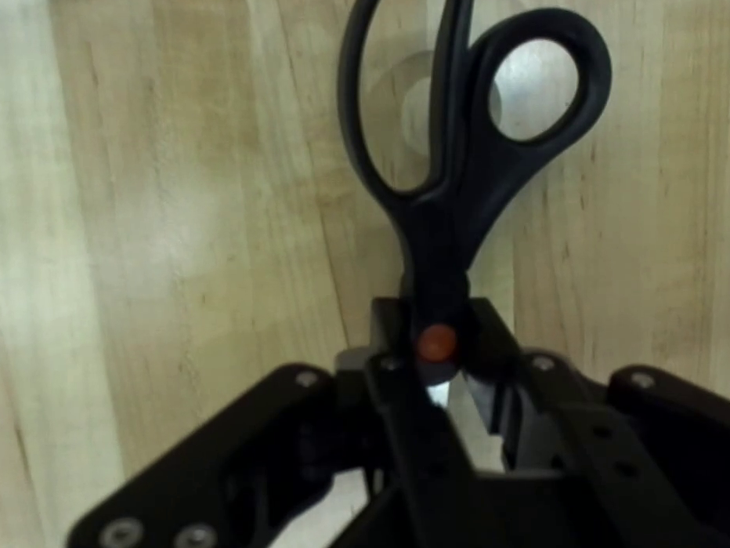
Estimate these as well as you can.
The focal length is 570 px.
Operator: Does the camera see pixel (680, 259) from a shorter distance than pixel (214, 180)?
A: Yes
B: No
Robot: B: No
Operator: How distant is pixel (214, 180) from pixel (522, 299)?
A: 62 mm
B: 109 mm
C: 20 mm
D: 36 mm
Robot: B: 109 mm
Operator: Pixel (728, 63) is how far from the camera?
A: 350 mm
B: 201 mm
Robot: B: 201 mm
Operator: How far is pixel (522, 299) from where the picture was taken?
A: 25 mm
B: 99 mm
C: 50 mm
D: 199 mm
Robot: D: 199 mm
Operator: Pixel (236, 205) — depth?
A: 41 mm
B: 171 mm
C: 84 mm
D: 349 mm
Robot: B: 171 mm
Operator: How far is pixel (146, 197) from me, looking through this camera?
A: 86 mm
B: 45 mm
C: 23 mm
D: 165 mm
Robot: D: 165 mm
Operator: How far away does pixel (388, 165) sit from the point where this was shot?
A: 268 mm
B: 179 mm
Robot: B: 179 mm
